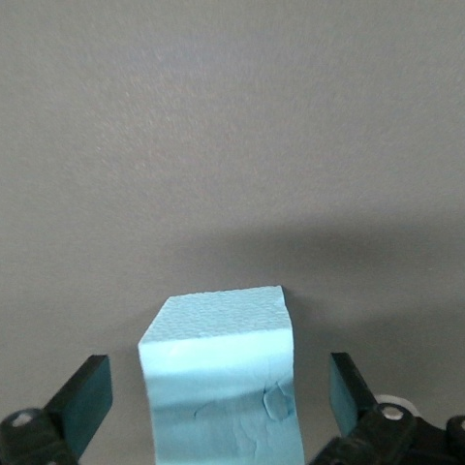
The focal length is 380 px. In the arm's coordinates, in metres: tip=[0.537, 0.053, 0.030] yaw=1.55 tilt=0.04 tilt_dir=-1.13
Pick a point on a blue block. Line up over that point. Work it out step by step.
Blue block: pixel (217, 349)
Going straight down, the gripper lands at: (221, 378)
Offset right in the picture ≈ 0.002 m
Offset up in the picture ≈ 0.026 m
Picture right, in the arm's axes = (cos(yaw), sin(yaw)) = (cos(1.55), sin(1.55)) = (0.021, 1.000)
Picture up, in the arm's axes = (-sin(yaw), cos(yaw)) = (-1.000, 0.021)
Move = offset right × picture right + offset up × picture up = 0.002 × (0.021, 1.000) + 0.026 × (-1.000, 0.021) = (-0.026, 0.003) m
New position = tip + move = (0.537, 0.053) + (-0.026, 0.003) = (0.511, 0.056) m
Length of the move = √((-0.026)² + 0.003²) = 0.026 m
Already lined up (within 0.02 m)? 0.026 ≥ 0.02, so no
